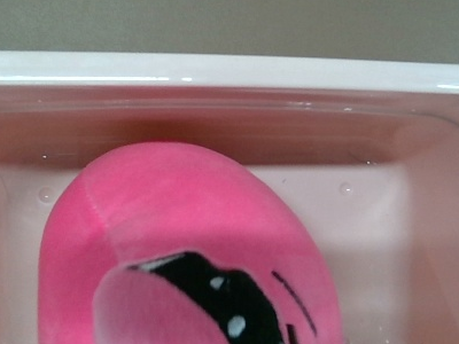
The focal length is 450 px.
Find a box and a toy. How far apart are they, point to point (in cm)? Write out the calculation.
Box: at (444, 185), depth ≈ 27.6 cm
Toy: at (179, 268), depth ≈ 13.8 cm
Offset across the image ≈ 14.7 cm
Depth offset = 27.6 − 13.8 = 13.8 cm
Straight-line distance = √(offset across the image² + depth offset²) = √(14.7² + 13.8²) = 20.2 cm
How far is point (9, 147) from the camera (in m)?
0.265
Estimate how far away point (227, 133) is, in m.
0.287
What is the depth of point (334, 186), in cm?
32.4
